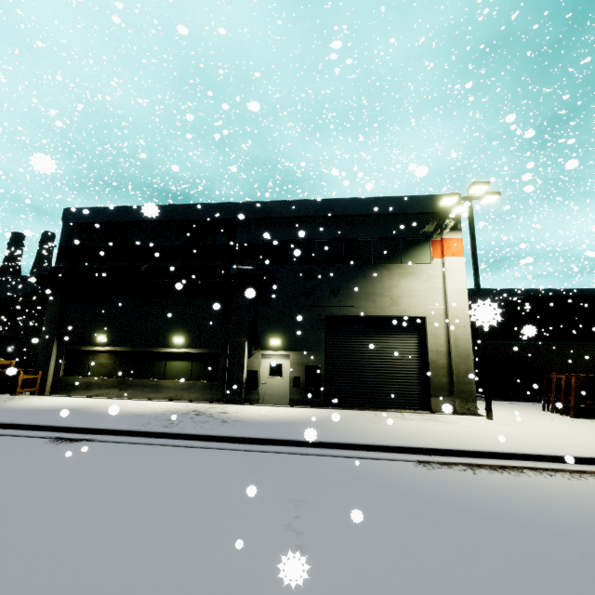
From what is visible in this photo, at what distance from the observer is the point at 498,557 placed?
3967 millimetres

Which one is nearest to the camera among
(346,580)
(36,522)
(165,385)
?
(346,580)

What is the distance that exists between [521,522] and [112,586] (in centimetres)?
592

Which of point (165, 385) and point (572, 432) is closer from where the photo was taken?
point (572, 432)

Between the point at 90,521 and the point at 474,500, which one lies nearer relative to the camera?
the point at 90,521

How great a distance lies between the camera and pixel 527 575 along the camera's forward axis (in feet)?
12.0

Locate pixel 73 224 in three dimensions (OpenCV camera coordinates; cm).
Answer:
(-1356, -443, 1805)

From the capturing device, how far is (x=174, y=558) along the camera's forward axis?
3789mm

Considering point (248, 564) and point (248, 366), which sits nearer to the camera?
point (248, 564)

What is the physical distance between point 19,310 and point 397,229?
46.0 metres

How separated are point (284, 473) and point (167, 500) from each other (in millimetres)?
2446

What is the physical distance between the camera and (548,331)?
960 inches

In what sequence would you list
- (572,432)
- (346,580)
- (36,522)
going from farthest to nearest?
1. (572,432)
2. (36,522)
3. (346,580)

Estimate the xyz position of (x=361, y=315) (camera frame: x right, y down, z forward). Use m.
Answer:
(3.25, 0.93, 15.18)

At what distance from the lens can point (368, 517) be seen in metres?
4.89

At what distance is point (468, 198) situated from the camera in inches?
545

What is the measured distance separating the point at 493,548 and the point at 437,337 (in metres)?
11.3

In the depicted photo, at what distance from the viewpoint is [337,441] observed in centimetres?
827

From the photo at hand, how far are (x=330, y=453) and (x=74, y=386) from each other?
15.5m

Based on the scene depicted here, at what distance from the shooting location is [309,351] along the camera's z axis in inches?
597

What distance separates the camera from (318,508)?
514 cm

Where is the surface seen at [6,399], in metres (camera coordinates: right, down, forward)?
(-13.66, 4.77, 13.95)

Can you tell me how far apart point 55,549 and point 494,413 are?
1569 centimetres
